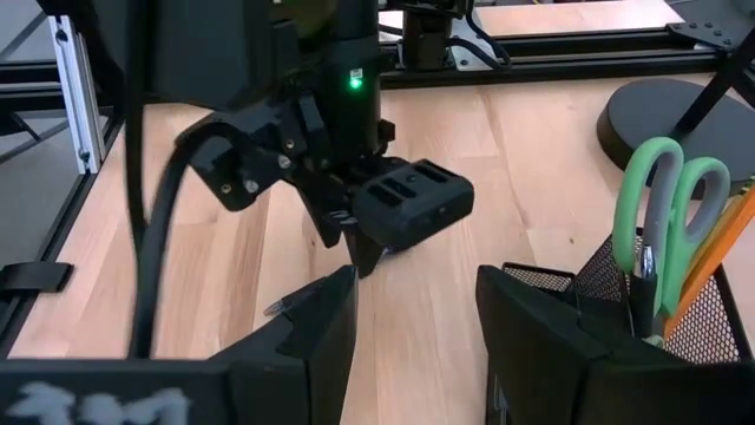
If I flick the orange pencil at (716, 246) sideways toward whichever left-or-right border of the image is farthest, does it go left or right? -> left
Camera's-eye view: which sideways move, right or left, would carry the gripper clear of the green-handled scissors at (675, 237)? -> left
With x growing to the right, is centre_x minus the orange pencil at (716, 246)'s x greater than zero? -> no
